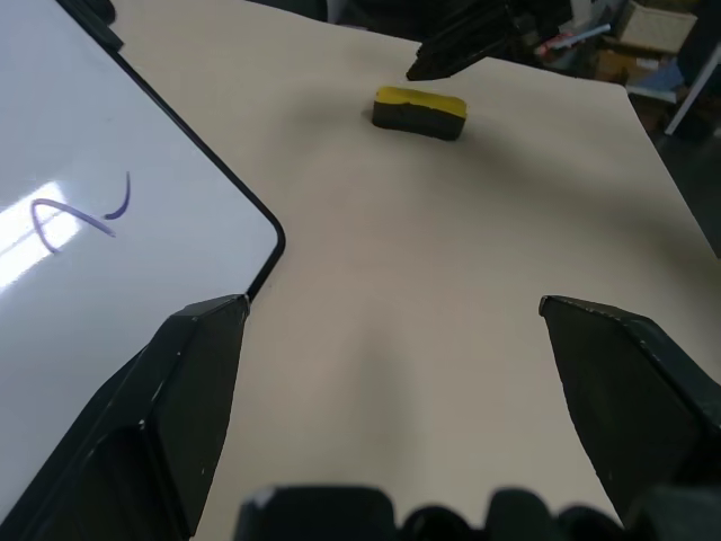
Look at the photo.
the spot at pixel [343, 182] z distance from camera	10.7 in
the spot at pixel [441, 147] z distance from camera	13.0 in
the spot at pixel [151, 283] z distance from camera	6.0 in
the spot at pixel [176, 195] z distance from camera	6.9 in
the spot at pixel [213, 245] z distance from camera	7.1 in
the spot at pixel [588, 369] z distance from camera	3.3 in
